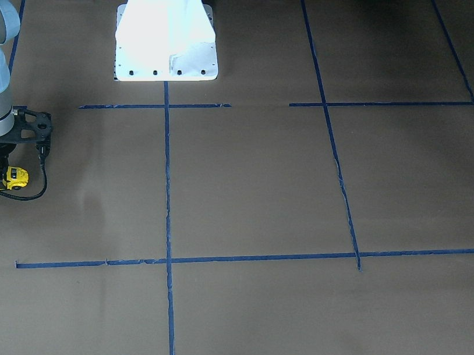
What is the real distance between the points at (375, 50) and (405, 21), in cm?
15.3
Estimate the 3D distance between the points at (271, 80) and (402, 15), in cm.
47.7
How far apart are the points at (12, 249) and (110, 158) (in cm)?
28.7
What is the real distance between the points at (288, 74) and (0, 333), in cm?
90.3
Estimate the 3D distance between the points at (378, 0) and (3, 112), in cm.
111.1
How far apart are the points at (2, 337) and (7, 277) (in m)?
0.12
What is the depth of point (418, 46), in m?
1.12
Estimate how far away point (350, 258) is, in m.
0.85
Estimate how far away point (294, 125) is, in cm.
99.1
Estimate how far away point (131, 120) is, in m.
0.97
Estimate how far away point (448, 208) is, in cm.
91.7
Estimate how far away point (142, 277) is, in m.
0.82
